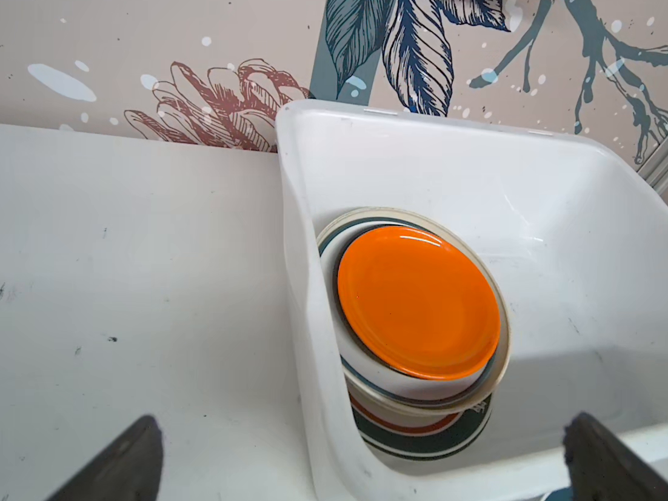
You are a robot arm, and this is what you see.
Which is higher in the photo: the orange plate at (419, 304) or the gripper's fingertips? the orange plate at (419, 304)
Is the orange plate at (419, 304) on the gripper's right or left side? right
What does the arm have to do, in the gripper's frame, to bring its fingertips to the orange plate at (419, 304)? right: 56mm, down: 157mm, forward: 230mm
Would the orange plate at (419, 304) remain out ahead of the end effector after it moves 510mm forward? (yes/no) no
